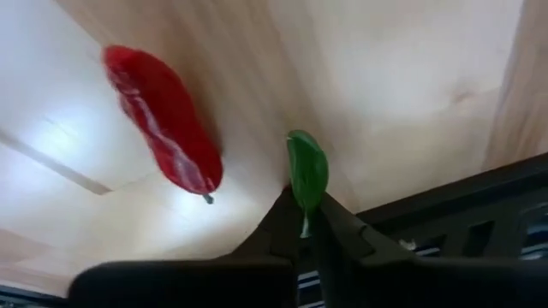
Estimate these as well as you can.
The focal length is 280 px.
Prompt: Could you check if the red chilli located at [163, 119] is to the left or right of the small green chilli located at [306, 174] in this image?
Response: left

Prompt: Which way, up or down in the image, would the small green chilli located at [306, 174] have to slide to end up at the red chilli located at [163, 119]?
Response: up

